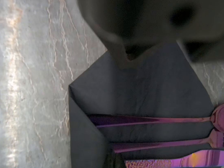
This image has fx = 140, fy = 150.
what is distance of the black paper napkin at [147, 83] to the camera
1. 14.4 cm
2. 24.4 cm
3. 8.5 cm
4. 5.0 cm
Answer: 1
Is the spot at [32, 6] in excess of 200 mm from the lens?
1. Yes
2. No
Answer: 2
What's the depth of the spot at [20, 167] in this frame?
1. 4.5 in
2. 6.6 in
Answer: 1
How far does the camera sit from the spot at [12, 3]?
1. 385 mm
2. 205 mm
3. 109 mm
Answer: 3
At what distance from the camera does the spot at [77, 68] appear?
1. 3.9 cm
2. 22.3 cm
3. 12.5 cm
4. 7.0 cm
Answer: 3
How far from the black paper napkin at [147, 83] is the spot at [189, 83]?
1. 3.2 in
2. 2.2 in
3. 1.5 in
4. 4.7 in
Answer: 2
